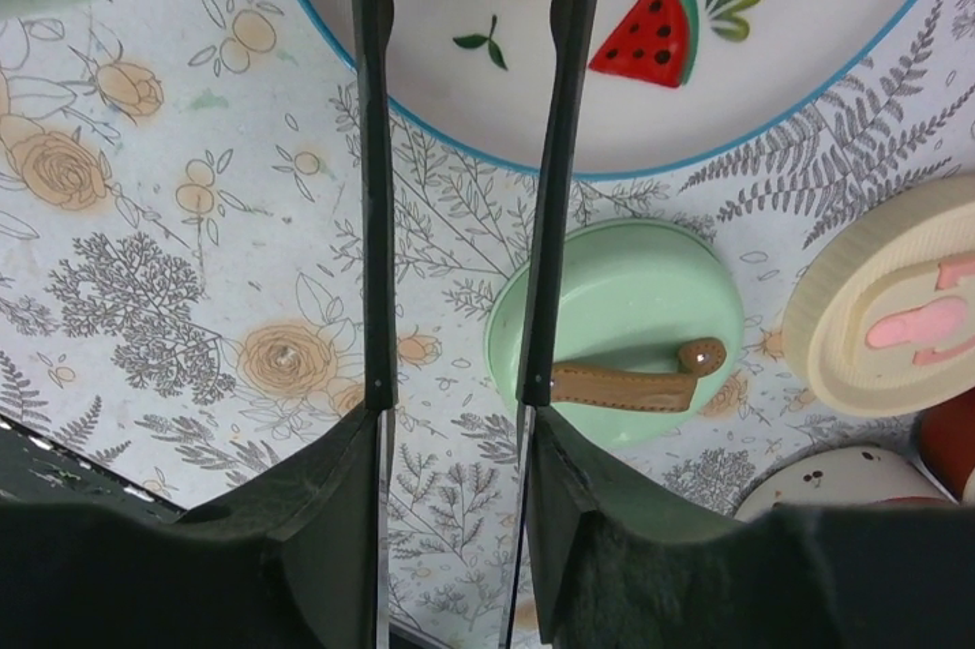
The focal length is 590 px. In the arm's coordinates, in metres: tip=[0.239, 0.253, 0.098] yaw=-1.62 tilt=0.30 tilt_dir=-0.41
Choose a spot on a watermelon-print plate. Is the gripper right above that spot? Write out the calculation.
Watermelon-print plate: at (711, 63)
Where the gripper would land: (430, 239)
Error right in the picture ~ 0.092 m
Error up in the picture ~ 0.063 m
Picture right, in the arm's axes = (cos(yaw), sin(yaw)) = (cos(-1.62), sin(-1.62)) = (-0.049, -0.999)
Picture up, in the arm's axes = (-sin(yaw), cos(yaw)) = (0.999, -0.049)
Move = error right * picture right + error up * picture up = 0.092 * (-0.049, -0.999) + 0.063 * (0.999, -0.049) = (0.058, -0.095) m
Target = tip + move = (0.239, 0.253) + (0.058, -0.095) = (0.297, 0.158) m
Distance to move = sqrt(0.058**2 + (-0.095)**2) = 0.111 m
Lined up (within 0.02 m)? 0.111 >= 0.02, so no
